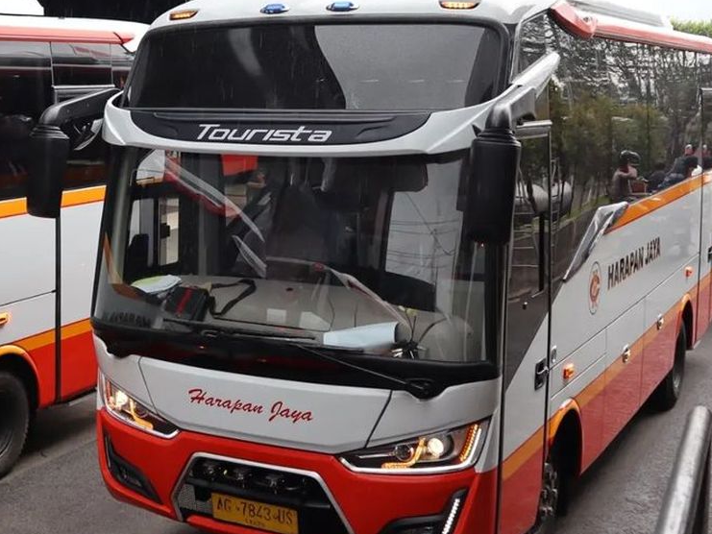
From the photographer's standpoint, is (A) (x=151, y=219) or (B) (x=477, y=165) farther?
(A) (x=151, y=219)

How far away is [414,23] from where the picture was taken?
16.8ft

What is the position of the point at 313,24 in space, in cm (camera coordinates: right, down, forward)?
(-20, -114, 527)

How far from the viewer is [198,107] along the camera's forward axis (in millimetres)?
5340

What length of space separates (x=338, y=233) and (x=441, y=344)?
25.8 inches

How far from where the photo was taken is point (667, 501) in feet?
6.78

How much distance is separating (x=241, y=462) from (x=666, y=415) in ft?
18.1

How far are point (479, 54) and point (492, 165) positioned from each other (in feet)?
2.63

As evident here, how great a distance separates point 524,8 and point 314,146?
1.23m

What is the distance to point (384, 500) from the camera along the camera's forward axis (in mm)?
4899

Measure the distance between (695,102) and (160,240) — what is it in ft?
19.8

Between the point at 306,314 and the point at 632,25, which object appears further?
the point at 632,25

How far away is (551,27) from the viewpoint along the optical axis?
226 inches

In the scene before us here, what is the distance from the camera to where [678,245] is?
929cm

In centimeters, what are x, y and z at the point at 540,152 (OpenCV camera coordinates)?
(89, -56, 550)

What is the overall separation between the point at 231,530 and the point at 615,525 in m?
2.82

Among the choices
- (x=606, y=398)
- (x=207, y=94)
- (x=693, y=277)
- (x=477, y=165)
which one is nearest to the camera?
(x=477, y=165)

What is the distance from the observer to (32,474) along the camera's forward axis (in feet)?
24.6

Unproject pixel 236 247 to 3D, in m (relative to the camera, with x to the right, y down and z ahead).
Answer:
(-0.55, -0.09, 5.18)

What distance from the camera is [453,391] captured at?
15.8ft

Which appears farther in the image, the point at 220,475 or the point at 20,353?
the point at 20,353

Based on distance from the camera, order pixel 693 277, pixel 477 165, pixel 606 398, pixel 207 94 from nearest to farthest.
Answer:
1. pixel 477 165
2. pixel 207 94
3. pixel 606 398
4. pixel 693 277

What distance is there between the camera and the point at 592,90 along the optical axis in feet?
21.6
